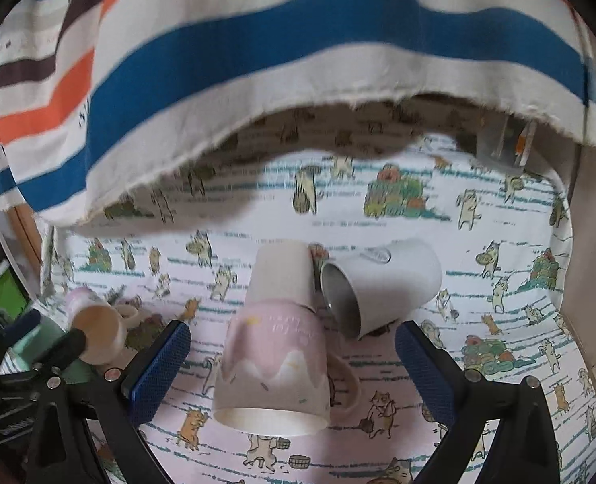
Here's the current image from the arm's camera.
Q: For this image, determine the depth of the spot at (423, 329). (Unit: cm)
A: 23.5 centimetres
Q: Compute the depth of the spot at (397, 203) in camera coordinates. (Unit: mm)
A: 260 millimetres
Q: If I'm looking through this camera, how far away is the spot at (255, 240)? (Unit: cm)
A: 30.2 centimetres
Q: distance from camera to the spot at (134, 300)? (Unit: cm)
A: 30.1 centimetres
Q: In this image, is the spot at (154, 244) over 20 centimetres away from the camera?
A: yes
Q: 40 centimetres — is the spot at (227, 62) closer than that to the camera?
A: yes
